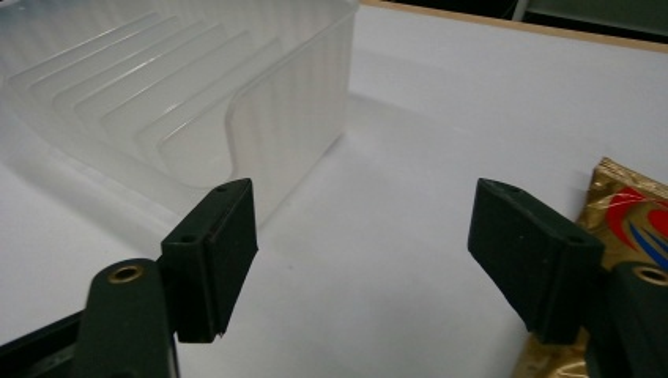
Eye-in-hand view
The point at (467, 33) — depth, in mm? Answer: Maybe 363mm.
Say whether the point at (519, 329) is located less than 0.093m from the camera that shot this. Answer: No.
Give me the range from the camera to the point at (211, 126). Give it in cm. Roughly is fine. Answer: Approximately 26cm.
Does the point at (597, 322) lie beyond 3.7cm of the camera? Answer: Yes.
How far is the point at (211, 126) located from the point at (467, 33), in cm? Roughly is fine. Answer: Straight line: 28cm.
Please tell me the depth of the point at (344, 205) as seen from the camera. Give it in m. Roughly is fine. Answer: That's 0.21m.
